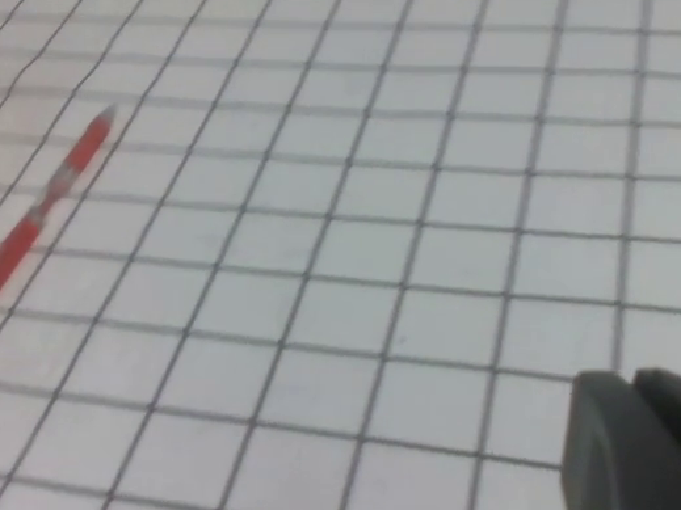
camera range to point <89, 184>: 17 inches
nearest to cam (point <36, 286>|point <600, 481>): point <600, 481>
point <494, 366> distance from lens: 13 inches
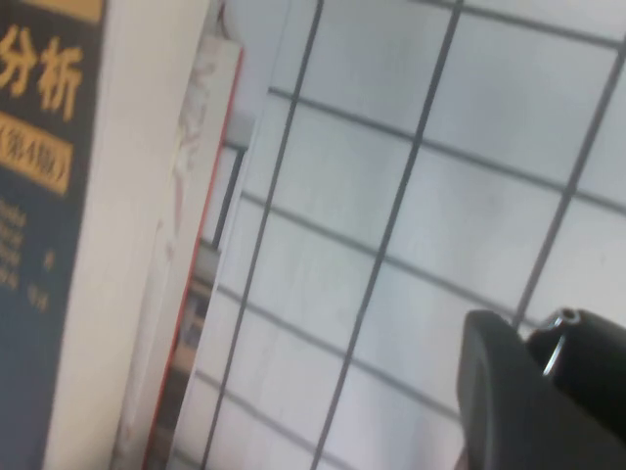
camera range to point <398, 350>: 8 inches
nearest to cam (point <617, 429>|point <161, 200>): point <617, 429>
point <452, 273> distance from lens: 8 inches
